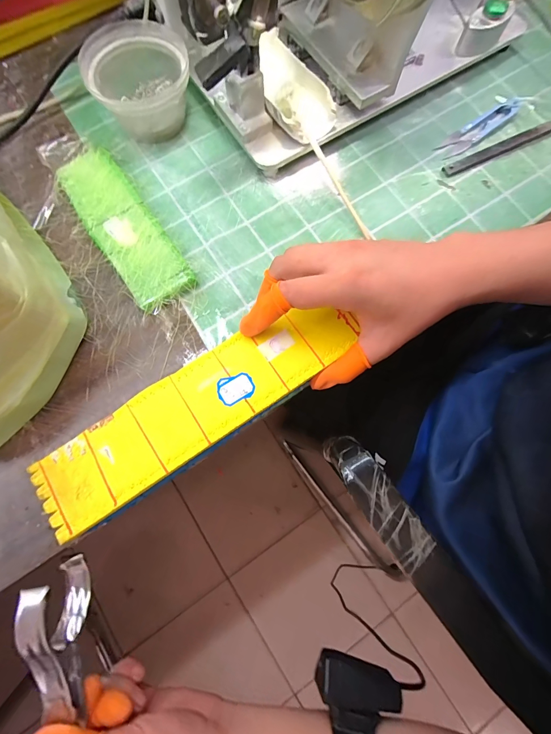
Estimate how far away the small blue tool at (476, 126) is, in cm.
34.5
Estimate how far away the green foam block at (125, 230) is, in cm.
31.0
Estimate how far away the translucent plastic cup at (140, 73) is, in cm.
32.4
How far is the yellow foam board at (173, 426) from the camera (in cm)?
25.5
